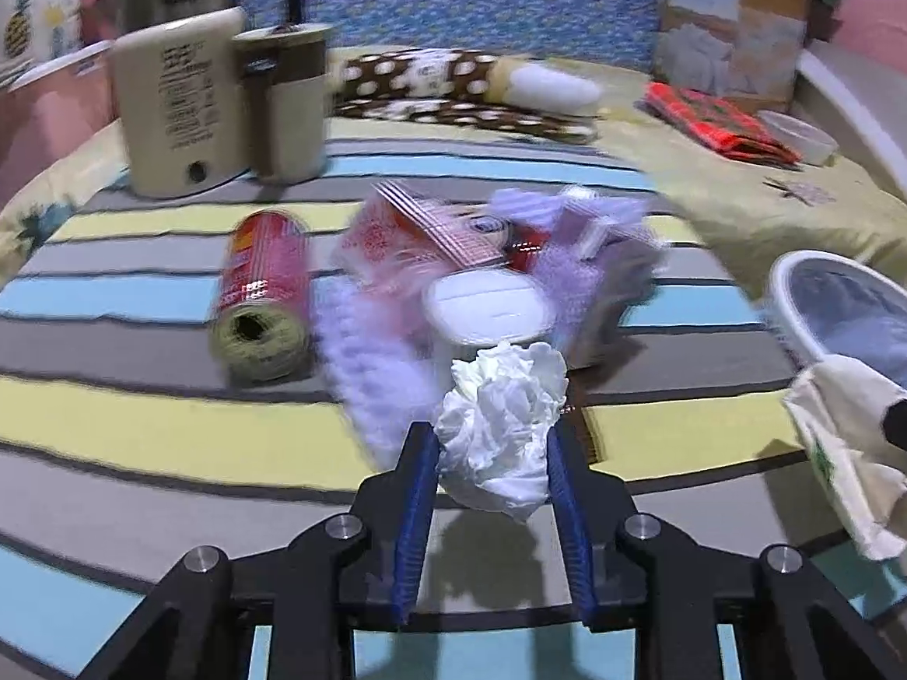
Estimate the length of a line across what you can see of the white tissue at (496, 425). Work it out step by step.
True size ≈ 4.5 cm
Edge pixels: (481, 509), (512, 345)
Size in the image = sqrt((512 - 481)^2 + (509 - 345)^2) = 167 px
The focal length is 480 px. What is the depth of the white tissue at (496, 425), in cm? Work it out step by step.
Depth = focal length * true size / size in the image = 480 * 4.5 / 167 = 12.9 cm
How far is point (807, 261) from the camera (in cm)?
38.2
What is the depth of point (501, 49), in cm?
134.9
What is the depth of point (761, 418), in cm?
23.0
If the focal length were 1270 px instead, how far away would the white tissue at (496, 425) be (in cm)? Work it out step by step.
Depth = focal length * true size / size in the image = 1270 * 4.5 / 167 = 34.2 cm
